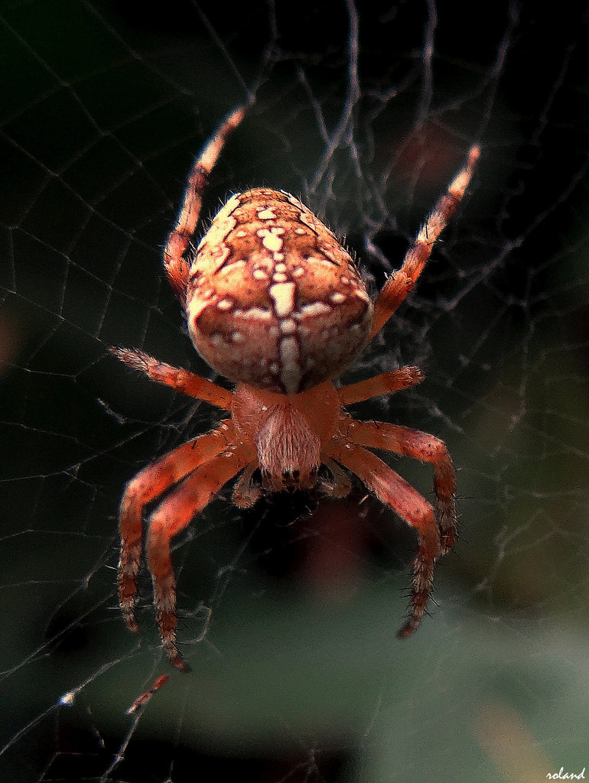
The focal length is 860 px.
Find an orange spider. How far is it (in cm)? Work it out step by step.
Location: (281, 378)
Endpoints: (187, 667), (241, 108)
Size in the image = √((241 − 187)² + (667 − 108)²) = 562 px
Real size ≈ 3.1 cm
Distance = focal length × real size / size in the image = 860 × 3.1 / 562 = 4.7 cm
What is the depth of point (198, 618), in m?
0.058
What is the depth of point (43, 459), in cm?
5.6
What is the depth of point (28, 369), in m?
0.055
